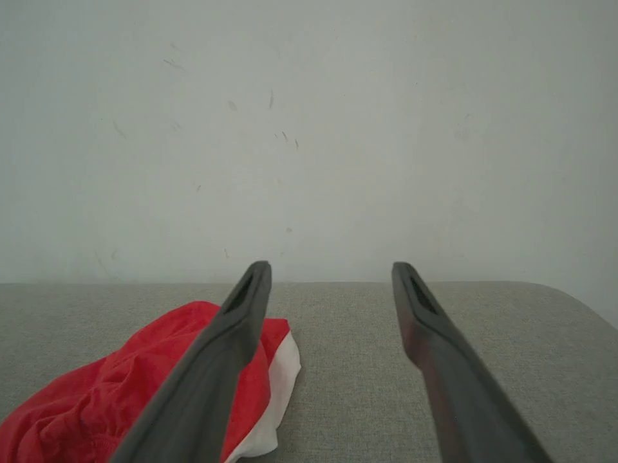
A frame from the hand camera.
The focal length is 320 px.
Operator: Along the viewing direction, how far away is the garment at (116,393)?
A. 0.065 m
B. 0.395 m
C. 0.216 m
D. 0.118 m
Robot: C
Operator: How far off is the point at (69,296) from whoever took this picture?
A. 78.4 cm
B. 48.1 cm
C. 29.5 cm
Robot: B
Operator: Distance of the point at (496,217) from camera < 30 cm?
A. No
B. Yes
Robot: A
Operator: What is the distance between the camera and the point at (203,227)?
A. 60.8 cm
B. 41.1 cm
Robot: A
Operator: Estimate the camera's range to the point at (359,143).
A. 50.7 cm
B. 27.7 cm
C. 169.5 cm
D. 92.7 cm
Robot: A
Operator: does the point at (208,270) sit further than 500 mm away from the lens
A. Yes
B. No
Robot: A
